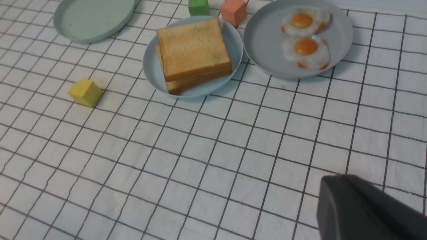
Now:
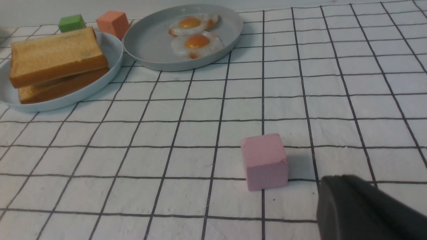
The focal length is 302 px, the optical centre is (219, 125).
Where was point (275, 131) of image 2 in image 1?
[358, 163]
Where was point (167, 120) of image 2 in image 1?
[274, 130]
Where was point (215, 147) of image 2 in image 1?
[308, 166]
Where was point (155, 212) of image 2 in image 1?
[263, 208]
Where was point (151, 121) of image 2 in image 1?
[262, 128]
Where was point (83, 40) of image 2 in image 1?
[212, 37]
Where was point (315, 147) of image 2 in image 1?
[385, 187]
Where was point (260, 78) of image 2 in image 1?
[356, 104]
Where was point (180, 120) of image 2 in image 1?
[284, 132]
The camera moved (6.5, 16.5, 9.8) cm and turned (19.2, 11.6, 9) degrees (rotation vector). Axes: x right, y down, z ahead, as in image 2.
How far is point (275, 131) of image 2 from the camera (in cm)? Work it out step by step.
In image 1: (358, 163)
Lens distortion: small
With the camera's turn undone = (358, 163) rotated by (-19.2, -11.6, -9) degrees = (310, 248)
Disparity in y = 248 - 131 = 117 px
Pixels from centre = 248 - 125 = 123 px
Depth = (focal length * move down - pixels from centre * move ahead) / disparity = (302 * 16.5 - 123 * 9.8) / 117 = (4983 - 1205.4) / 117 = 3777.6 / 117 = 32.3 cm
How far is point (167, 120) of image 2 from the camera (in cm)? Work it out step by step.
In image 1: (274, 130)
Lens distortion: small
With the camera's turn undone = (274, 130) rotated by (-19.2, -11.6, -9) degrees = (222, 230)
Disparity in y = 230 - 120 = 110 px
Pixels from centre = 230 - 125 = 105 px
Depth = (focal length * move down - pixels from centre * move ahead) / disparity = (302 * 16.5 - 105 * 9.8) / 110 = (4983 - 1029) / 110 = 3954 / 110 = 35.9 cm
